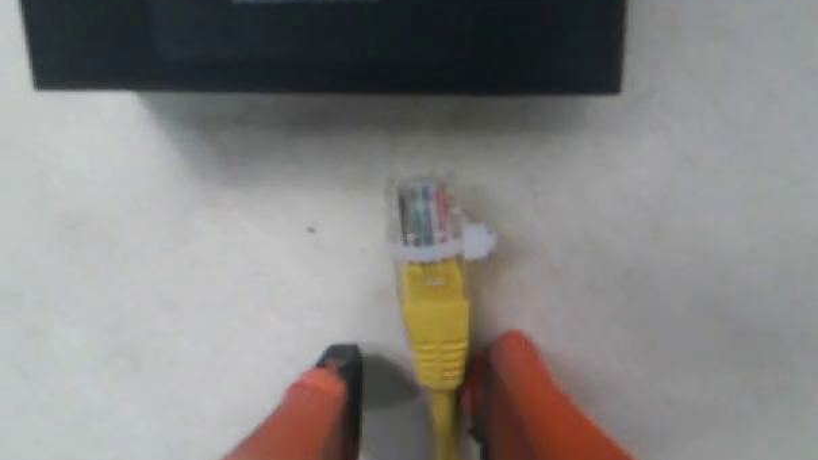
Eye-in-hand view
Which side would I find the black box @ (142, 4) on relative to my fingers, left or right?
left
